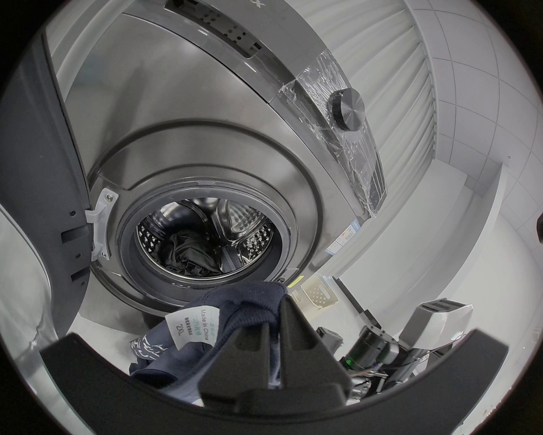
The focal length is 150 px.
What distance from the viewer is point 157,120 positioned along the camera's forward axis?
10.5 cm

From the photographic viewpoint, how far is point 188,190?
6.21 inches

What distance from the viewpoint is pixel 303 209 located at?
0.831 feet

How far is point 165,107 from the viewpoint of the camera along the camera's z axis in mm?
101

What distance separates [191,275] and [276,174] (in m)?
0.381

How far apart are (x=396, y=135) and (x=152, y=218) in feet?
6.076

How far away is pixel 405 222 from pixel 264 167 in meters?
2.635

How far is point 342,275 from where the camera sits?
88.63 inches

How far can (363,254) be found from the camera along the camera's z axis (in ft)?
6.959

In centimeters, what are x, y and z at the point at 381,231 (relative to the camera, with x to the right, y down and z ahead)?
(178.5, 24.2, 201.5)

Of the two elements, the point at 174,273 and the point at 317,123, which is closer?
the point at 317,123

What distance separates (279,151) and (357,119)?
0.122 meters

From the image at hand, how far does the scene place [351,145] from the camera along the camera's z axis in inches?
7.57

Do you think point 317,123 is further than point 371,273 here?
No

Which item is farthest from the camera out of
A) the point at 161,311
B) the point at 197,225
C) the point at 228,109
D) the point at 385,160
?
the point at 385,160

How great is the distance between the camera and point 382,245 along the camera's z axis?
194.9 cm

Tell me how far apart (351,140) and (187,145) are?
0.223 m

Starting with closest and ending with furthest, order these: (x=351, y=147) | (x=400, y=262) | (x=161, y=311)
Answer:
(x=351, y=147) < (x=161, y=311) < (x=400, y=262)

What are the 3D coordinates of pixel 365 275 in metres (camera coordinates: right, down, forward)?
(1.511, 0.947, 1.998)

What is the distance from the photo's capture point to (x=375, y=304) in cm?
177.8

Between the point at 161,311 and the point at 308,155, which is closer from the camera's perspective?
the point at 308,155

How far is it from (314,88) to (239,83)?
0.273ft

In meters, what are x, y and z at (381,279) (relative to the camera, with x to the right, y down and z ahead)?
(1.704, 0.974, 1.830)
